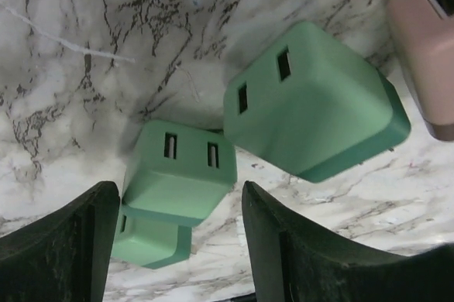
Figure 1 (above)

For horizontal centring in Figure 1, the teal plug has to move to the right.
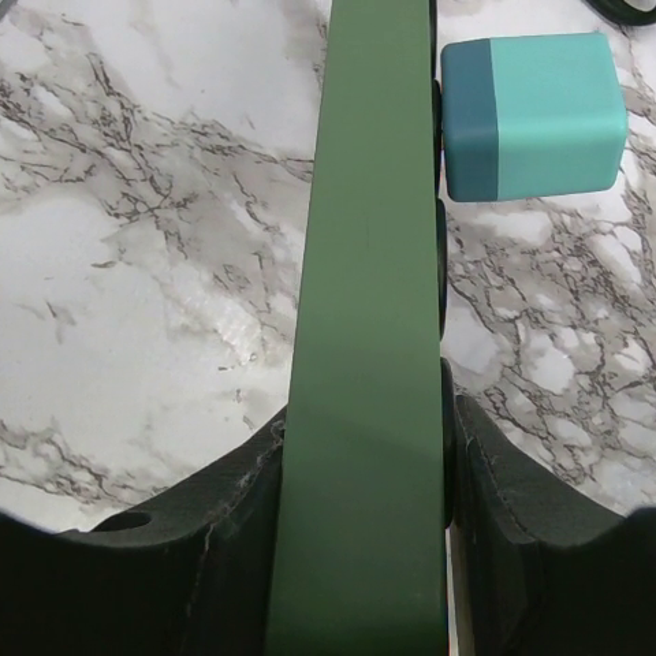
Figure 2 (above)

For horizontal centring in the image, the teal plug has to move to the left.
